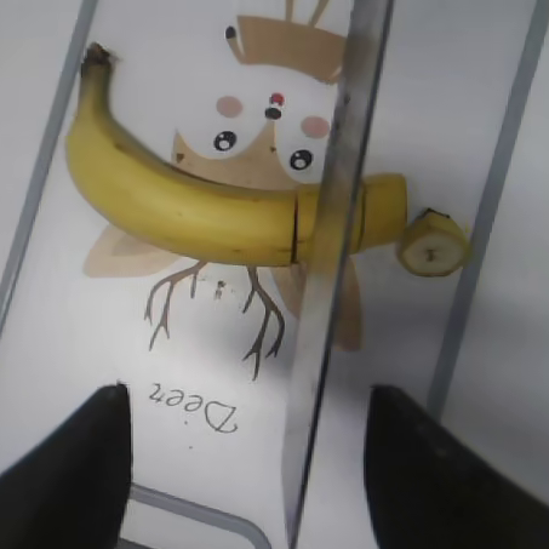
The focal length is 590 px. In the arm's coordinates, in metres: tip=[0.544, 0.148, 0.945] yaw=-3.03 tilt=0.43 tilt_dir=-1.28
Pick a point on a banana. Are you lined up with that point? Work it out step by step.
Banana: pixel (184, 205)
Where the gripper would land: (271, 362)
Error right in the image ≈ -0.035 m
Error up in the image ≈ 0.067 m
Image right, in the arm's axes = (cos(yaw), sin(yaw)) = (cos(-3.03), sin(-3.03)) = (-0.994, -0.111)
Image up, in the arm's axes = (-sin(yaw), cos(yaw)) = (0.111, -0.994)
Move = error right × image right + error up × image up = -0.035 × (-0.994, -0.111) + 0.067 × (0.111, -0.994) = (0.042, -0.063) m
New position = tip + move = (0.544, 0.148) + (0.042, -0.063) = (0.586, 0.085) m
Length of the move = √(0.042² + (-0.063)²) = 0.076 m
Lined up (within 0.02 m)? 0.076 ≥ 0.02, so no
